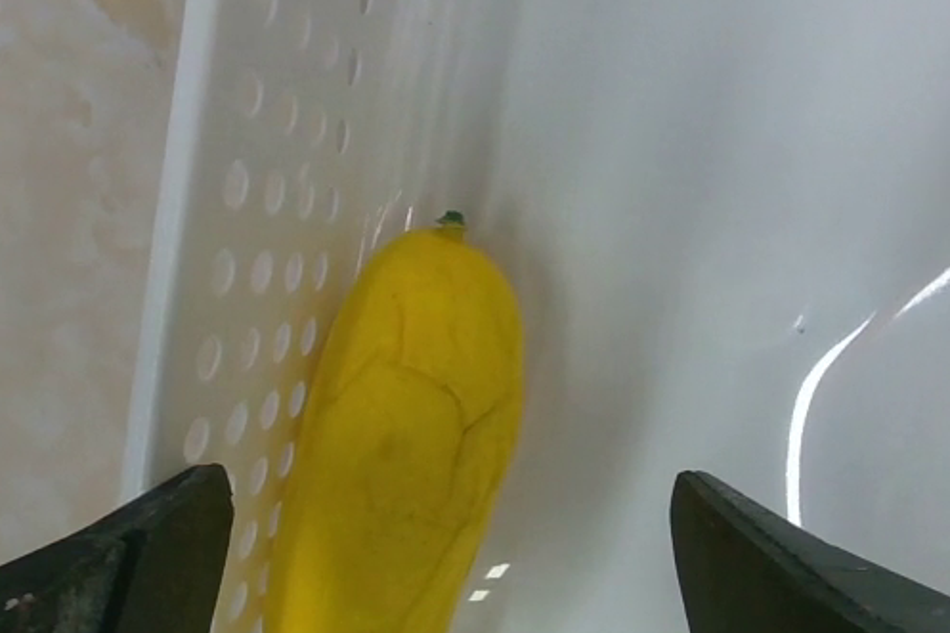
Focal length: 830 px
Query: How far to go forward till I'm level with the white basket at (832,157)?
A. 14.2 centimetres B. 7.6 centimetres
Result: B
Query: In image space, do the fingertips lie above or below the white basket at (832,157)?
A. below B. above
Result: A
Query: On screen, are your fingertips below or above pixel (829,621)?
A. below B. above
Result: B
